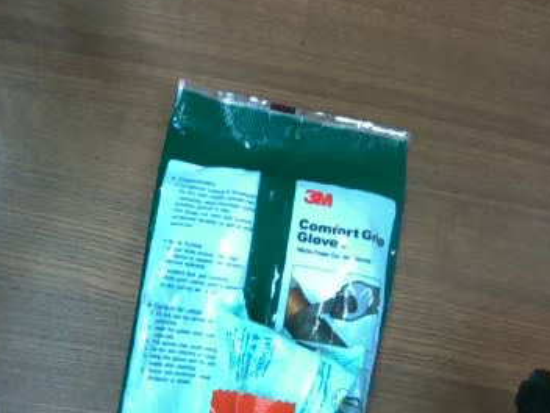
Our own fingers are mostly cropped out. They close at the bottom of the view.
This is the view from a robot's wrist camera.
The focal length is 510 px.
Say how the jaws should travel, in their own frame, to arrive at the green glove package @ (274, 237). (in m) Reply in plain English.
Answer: Move 0.007 metres right, 0.054 metres down and 0.168 metres forward.
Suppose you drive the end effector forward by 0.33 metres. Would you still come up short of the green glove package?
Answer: no
